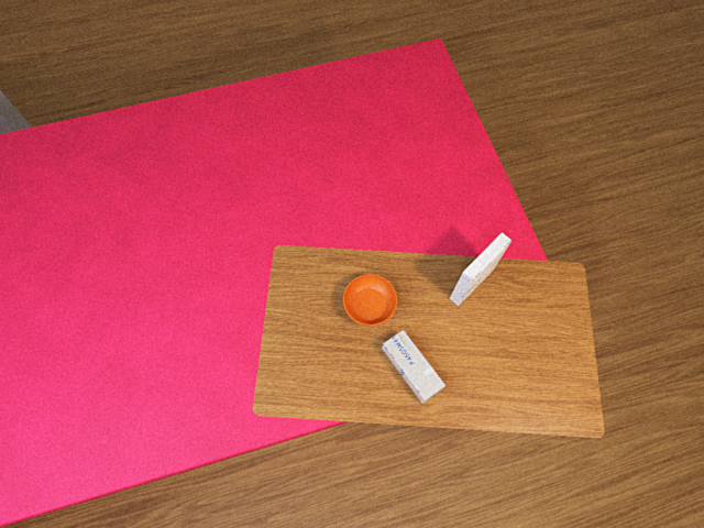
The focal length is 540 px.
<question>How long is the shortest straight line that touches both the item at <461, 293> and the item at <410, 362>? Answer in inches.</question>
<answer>about 4.4 inches</answer>
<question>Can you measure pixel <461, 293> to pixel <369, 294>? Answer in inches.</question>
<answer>about 6.5 inches</answer>
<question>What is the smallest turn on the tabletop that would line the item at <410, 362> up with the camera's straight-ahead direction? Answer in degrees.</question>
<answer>about 36 deg</answer>
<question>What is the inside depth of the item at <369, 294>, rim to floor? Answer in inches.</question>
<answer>about 1.0 inches</answer>
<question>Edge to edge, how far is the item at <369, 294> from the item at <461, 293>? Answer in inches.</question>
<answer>about 3.9 inches</answer>
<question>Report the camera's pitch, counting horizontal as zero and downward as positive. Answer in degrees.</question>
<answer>about 66 deg</answer>
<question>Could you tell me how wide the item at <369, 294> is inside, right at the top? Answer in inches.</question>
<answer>about 3.6 inches</answer>
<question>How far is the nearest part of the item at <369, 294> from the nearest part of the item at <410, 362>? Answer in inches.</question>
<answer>about 1.2 inches</answer>
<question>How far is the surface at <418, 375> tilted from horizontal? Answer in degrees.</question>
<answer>about 0 deg</answer>
